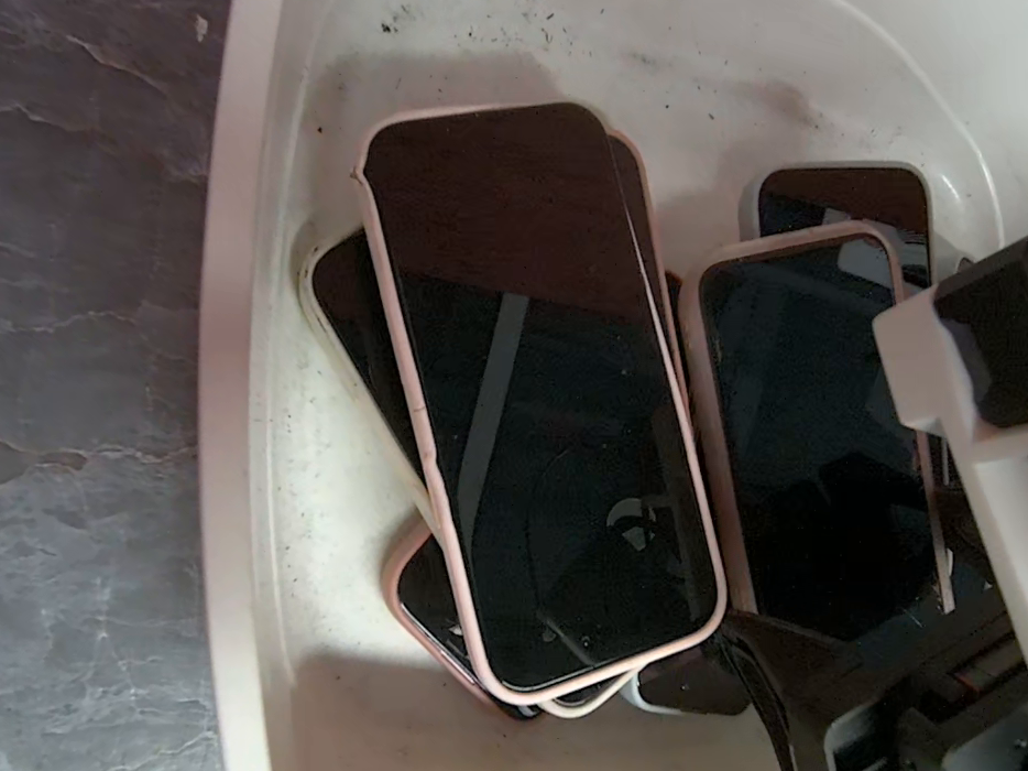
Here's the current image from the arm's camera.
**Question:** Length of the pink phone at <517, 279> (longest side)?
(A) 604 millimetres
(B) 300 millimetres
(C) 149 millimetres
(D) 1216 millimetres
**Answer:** (C) 149 millimetres

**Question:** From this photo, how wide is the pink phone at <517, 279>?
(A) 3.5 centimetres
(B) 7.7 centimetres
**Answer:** (B) 7.7 centimetres

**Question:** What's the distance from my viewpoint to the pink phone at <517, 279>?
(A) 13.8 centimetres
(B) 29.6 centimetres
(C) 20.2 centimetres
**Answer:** (C) 20.2 centimetres

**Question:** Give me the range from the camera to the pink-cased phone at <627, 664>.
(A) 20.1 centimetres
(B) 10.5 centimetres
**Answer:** (A) 20.1 centimetres

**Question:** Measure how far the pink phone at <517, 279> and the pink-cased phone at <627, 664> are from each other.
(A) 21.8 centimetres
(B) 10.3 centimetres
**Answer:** (B) 10.3 centimetres

